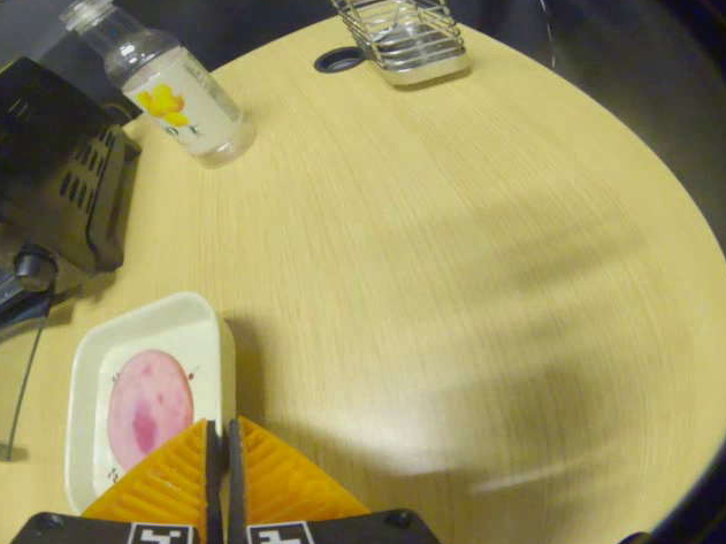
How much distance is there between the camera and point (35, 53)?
0.303 meters

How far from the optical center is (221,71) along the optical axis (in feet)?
1.313

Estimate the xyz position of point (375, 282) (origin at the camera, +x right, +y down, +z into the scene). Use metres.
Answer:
(0.007, 0.006, 0.195)

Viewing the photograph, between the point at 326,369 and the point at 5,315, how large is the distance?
13.46 inches

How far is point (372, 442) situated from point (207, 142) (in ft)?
0.852

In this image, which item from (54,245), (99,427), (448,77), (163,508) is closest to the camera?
(163,508)

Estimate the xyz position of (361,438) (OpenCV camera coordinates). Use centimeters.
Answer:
(0.5, 8.5, 15.5)

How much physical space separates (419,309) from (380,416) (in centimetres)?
5.9

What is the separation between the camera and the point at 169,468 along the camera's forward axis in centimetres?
9.0

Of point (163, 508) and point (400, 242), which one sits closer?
point (163, 508)

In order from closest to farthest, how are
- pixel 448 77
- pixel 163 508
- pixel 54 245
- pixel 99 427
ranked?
pixel 163 508 < pixel 99 427 < pixel 54 245 < pixel 448 77

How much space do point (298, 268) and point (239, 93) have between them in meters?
0.272

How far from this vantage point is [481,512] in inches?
4.84

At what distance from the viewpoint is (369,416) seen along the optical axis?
0.160 m

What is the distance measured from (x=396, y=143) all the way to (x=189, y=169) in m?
0.192

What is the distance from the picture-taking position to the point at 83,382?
0.167m

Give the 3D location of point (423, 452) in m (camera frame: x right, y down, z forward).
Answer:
(0.034, 0.086, 0.145)

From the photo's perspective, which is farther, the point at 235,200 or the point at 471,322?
the point at 235,200

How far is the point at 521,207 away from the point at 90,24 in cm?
29.7

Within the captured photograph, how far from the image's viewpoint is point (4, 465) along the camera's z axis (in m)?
0.186

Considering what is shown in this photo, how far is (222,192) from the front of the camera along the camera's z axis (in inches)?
10.59

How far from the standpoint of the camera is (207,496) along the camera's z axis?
3.20 inches

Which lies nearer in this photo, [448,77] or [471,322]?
[471,322]
